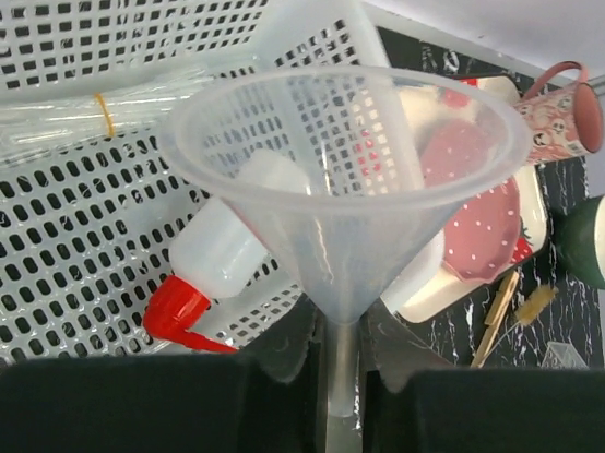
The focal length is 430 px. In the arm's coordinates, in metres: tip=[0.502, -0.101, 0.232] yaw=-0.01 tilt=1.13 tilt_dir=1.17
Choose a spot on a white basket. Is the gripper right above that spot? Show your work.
White basket: at (93, 213)
Where the gripper would land: (188, 283)
Error right in the picture ≈ -0.052 m
Error up in the picture ≈ 0.046 m
Picture right, in the arm's axes = (cos(yaw), sin(yaw)) = (cos(-0.01), sin(-0.01)) = (1.000, -0.010)
Picture up, in the arm's axes = (-sin(yaw), cos(yaw)) = (0.010, 1.000)
Move = error right · picture right + error up · picture up = -0.052 · (1.000, -0.010) + 0.046 · (0.010, 1.000) = (-0.052, 0.047) m
Goal = tip + move = (0.502, -0.101) + (-0.052, 0.047) = (0.450, -0.054) m
Length of the move = √((-0.052)² + 0.047²) = 0.070 m
Lined up (within 0.02 m)? 0.070 ≥ 0.02, so no
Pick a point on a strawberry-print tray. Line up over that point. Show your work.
Strawberry-print tray: at (445, 287)
Where the gripper would land: (188, 283)
Error right in the picture ≈ 0.312 m
Error up in the picture ≈ -0.003 m
Picture right, in the arm's axes = (cos(yaw), sin(yaw)) = (cos(-0.01), sin(-0.01)) = (1.000, -0.010)
Picture up, in the arm's axes = (-sin(yaw), cos(yaw)) = (0.010, 1.000)
Move = error right · picture right + error up · picture up = 0.312 · (1.000, -0.010) + (-0.003) · (0.010, 1.000) = (0.312, -0.006) m
Goal = tip + move = (0.502, -0.101) + (0.312, -0.006) = (0.814, -0.107) m
Length of the move = √(0.312² + (-0.006)²) = 0.312 m
Lined up to begin with (within 0.02 m)? 0.312 ≥ 0.02, so no
